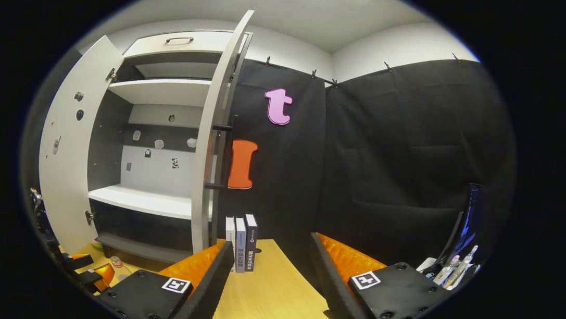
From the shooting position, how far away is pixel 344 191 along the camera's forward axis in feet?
3.346

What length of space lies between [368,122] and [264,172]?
77.7 centimetres

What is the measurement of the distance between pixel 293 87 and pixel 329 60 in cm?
95.2

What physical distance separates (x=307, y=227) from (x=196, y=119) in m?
1.086

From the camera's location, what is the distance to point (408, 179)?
0.707 m

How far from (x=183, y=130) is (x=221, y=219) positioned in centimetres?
61.8

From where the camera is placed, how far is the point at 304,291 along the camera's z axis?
1.618 feet

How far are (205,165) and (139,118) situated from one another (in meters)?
0.756

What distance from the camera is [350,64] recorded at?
1337 mm

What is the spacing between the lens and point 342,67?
1419 millimetres

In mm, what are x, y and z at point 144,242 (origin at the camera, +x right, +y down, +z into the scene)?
(-585, 395, 439)

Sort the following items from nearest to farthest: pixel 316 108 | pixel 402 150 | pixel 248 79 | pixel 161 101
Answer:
pixel 161 101
pixel 402 150
pixel 248 79
pixel 316 108

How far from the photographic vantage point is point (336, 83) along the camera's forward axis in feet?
4.029

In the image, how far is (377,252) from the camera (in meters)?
0.712

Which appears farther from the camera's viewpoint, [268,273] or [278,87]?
[278,87]

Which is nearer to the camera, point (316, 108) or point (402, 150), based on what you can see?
point (402, 150)

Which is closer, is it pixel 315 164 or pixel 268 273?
pixel 268 273

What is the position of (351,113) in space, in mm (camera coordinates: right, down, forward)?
(495, -371, 1081)

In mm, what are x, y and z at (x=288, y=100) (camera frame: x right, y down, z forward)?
(44, -477, 1128)

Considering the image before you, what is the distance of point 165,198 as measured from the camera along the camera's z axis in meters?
0.540

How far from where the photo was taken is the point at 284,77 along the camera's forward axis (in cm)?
114.8

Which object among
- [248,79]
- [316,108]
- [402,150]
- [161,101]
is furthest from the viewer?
[316,108]

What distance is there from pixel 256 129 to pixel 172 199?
686 mm
